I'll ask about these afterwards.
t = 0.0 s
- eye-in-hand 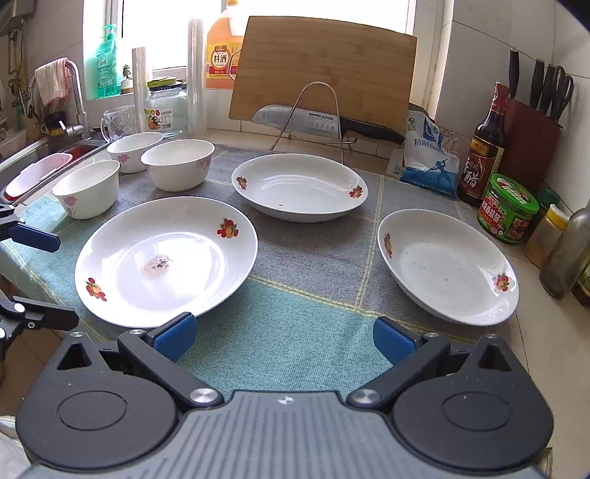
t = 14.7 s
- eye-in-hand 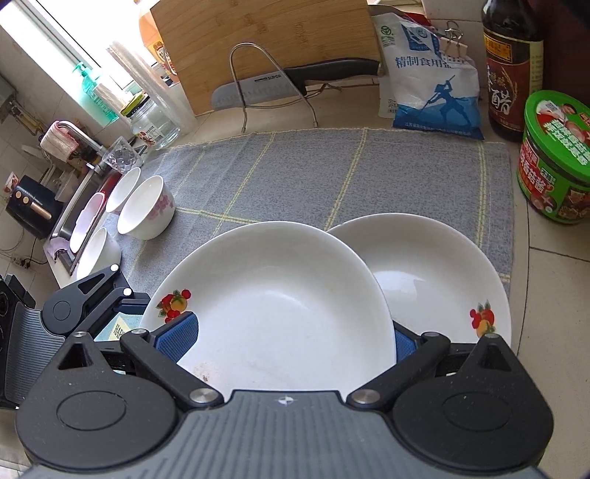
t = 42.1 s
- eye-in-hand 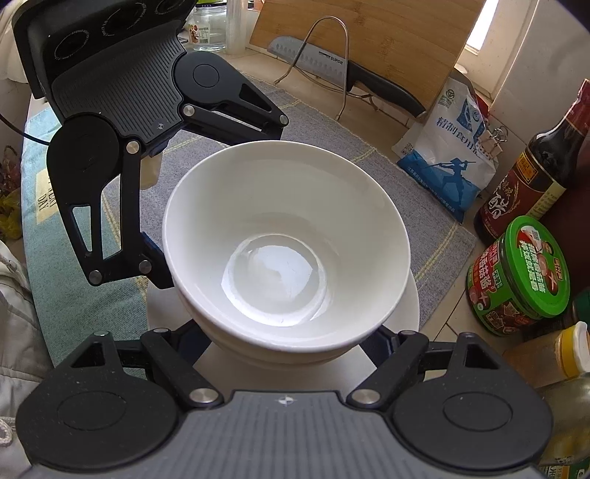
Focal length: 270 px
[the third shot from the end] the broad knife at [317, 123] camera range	483 millimetres
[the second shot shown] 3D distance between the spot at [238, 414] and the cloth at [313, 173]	300 millimetres
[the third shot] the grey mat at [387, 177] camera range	307 millimetres
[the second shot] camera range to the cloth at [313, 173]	317 millimetres
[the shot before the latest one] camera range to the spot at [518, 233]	175 millimetres
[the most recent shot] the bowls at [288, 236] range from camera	147 millimetres
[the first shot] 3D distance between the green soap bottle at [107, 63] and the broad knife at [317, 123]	778 millimetres
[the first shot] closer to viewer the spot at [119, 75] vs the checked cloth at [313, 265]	The checked cloth at [313, 265]
